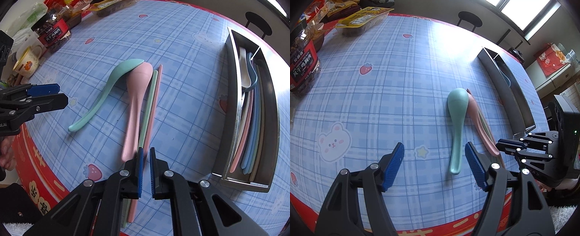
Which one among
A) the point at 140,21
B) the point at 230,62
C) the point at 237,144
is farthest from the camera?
the point at 140,21

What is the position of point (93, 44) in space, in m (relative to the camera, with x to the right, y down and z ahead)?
(-0.123, -0.175, 0.217)

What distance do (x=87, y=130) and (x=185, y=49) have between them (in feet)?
0.70

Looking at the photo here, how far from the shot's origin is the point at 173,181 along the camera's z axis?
0.07 meters

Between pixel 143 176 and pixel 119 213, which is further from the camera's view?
pixel 143 176

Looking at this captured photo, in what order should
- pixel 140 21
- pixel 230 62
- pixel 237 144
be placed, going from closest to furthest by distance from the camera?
1. pixel 237 144
2. pixel 230 62
3. pixel 140 21

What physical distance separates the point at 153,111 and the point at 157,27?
212 millimetres

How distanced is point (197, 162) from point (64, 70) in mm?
303

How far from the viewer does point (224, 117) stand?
13.5cm

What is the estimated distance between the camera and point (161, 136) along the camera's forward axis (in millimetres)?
139

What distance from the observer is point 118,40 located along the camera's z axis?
206 millimetres

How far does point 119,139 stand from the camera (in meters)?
0.14

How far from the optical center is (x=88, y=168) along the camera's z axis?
137 millimetres

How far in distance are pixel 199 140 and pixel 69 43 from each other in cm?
40.7

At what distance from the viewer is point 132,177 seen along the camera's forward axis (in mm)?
77

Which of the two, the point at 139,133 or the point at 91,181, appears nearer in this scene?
the point at 91,181

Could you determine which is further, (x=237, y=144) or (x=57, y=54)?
(x=57, y=54)

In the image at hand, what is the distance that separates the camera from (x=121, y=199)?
0.06m

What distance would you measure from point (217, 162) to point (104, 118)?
6.18 inches

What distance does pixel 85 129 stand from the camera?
0.15 meters

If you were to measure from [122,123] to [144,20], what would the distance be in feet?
0.89

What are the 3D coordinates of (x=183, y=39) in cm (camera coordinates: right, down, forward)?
(7.7, -15.6, 18.7)

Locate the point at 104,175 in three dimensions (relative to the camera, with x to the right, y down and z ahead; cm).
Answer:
(-5.2, 7.4, 13.2)
